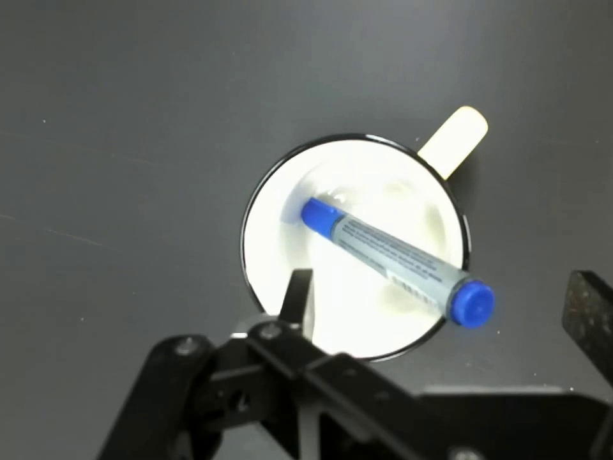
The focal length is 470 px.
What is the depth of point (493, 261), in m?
0.268
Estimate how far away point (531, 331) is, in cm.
27.0
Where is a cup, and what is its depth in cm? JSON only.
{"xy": [354, 170], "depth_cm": 19.4}
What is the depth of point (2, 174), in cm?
30.6
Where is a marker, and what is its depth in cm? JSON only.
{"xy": [430, 278], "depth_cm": 17.5}
